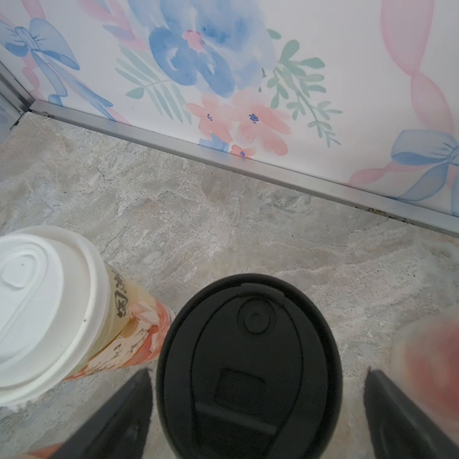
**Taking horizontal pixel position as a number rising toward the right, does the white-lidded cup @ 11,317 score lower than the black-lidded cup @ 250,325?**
Yes.

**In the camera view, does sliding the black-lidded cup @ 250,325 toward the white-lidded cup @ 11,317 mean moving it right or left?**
Left.

